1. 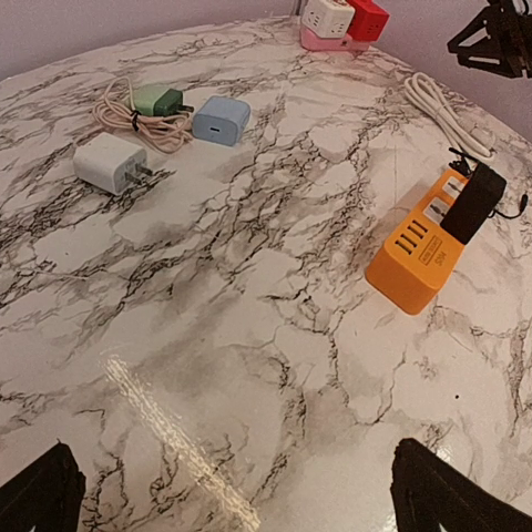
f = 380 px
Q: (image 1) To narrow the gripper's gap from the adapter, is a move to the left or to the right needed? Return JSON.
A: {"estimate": "left"}
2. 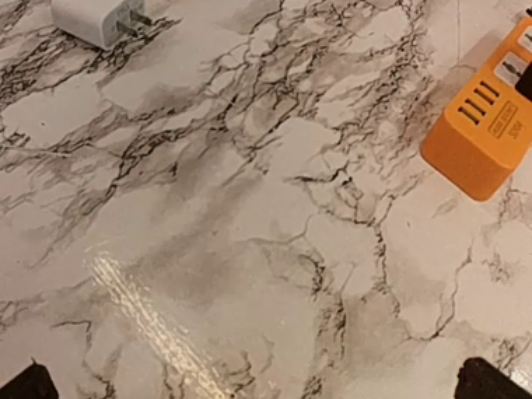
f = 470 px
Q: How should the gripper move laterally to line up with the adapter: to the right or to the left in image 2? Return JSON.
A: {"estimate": "left"}
